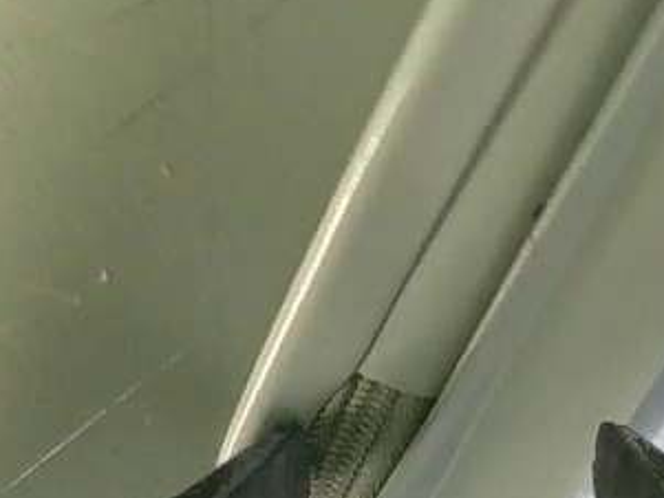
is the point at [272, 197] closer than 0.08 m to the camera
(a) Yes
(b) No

b

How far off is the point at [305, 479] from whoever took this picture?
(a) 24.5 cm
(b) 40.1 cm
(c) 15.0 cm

c

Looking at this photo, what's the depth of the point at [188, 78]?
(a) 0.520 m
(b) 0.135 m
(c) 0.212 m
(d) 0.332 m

b

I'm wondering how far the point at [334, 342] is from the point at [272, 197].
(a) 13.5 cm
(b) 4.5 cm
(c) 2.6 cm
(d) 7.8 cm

c

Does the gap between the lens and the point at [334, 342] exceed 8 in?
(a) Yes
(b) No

b

